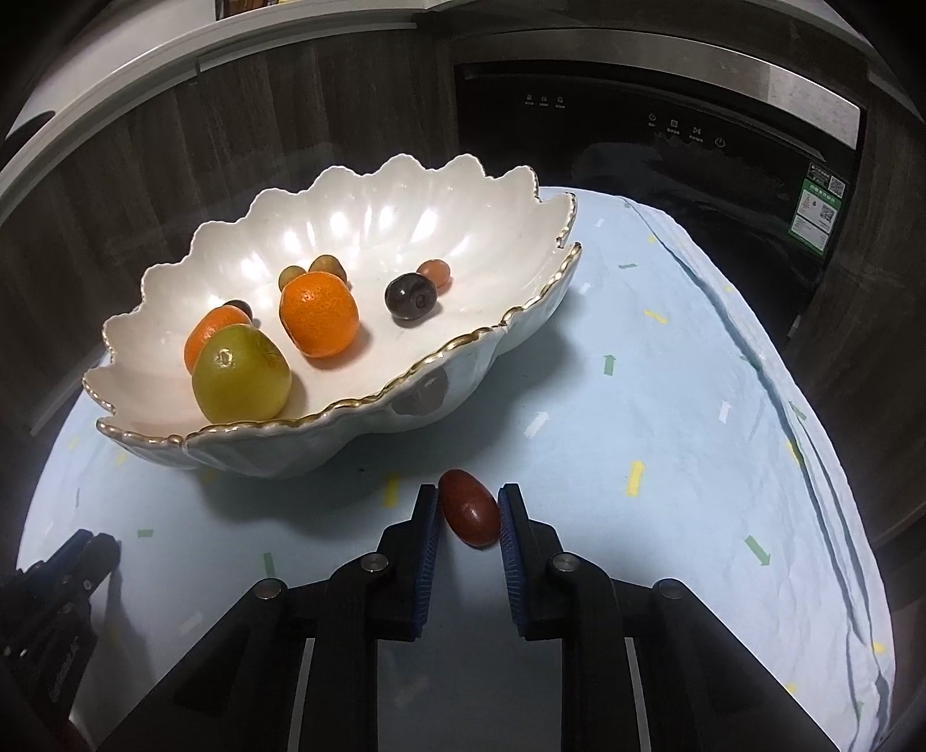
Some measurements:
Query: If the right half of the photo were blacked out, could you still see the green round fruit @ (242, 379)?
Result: Yes.
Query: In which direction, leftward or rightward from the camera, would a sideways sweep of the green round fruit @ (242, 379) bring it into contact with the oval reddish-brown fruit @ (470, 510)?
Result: Rightward.
